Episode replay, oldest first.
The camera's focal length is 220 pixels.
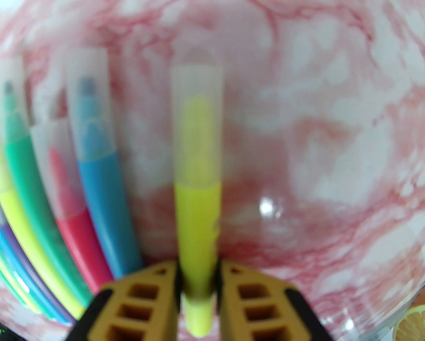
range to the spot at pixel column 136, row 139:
7.5 centimeters.
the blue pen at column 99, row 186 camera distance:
6.8 centimeters.
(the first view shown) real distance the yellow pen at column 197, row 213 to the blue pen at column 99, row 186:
3.4 centimeters.
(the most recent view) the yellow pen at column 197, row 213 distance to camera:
7.0 centimeters.
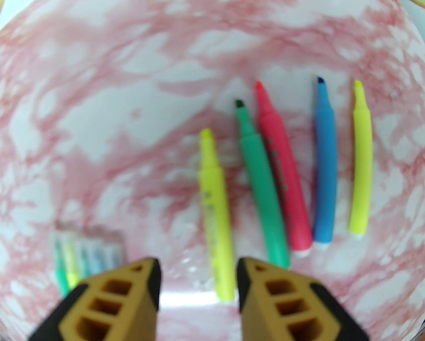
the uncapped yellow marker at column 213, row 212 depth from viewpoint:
13.3 centimeters.
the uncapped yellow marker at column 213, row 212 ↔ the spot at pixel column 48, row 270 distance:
18.2 centimeters.
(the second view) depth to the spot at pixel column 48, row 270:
16.2 centimeters.
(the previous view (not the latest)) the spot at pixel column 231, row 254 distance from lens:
8.9 centimeters.
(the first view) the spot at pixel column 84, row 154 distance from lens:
6.6 centimeters.
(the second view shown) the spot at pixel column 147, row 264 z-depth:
7.9 centimeters.
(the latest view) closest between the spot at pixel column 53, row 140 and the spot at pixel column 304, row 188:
The spot at pixel column 304, row 188.
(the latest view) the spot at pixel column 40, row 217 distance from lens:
16.5 centimeters.
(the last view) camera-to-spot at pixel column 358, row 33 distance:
13.8 centimeters.
